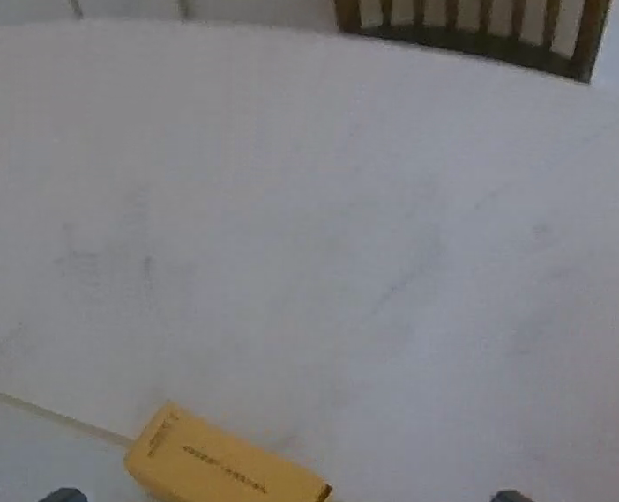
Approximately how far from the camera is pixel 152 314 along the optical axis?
0.308 metres

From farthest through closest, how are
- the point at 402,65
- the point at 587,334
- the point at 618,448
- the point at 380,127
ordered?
1. the point at 402,65
2. the point at 380,127
3. the point at 587,334
4. the point at 618,448

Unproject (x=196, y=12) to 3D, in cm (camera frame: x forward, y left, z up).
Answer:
(125.3, 22.3, 48.7)

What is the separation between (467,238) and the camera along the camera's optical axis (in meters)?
0.322

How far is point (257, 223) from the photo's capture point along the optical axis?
1.114 ft

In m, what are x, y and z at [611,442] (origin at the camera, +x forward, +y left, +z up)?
(0.247, -0.128, -0.077)

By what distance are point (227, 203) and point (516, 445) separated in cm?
19.3

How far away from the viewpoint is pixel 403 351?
0.284 m

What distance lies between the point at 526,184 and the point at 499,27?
777mm

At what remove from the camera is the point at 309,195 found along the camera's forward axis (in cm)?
34.9

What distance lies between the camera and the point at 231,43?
45.2 centimetres

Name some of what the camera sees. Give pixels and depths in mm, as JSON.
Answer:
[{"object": "carton", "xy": [229, 489], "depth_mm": 217}]

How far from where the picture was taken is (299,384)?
27.8 centimetres

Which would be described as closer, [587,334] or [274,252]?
[587,334]

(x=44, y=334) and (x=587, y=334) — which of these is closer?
(x=587, y=334)

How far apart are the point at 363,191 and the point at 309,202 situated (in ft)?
0.095

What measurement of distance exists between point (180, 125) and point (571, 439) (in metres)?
0.285

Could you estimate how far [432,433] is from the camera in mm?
258
